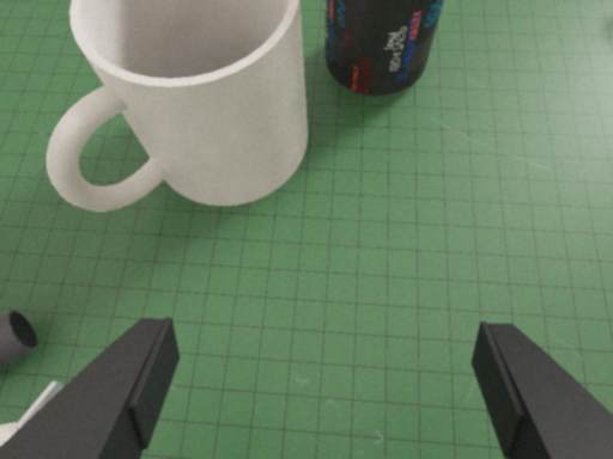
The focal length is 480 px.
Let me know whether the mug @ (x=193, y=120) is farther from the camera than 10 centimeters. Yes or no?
Yes.

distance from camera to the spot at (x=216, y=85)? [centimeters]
About 14.9 centimeters.

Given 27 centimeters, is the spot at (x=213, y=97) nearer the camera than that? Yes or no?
Yes.

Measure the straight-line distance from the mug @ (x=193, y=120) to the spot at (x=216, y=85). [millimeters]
About 18 millimeters.

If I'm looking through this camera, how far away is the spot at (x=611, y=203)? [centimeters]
About 21.6 centimeters.

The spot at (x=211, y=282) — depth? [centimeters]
About 20.8 centimeters.

